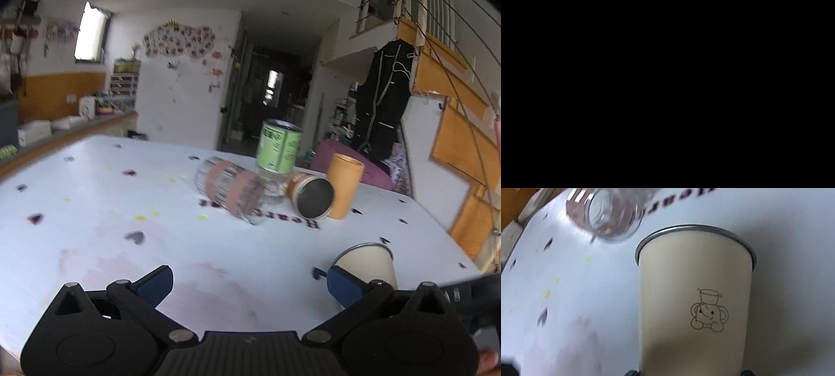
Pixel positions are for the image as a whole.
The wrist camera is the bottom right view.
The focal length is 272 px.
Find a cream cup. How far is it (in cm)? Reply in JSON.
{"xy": [695, 318], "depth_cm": 12.0}
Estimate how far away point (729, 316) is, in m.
0.12
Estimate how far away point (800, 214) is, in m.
0.21
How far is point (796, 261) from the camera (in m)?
0.19
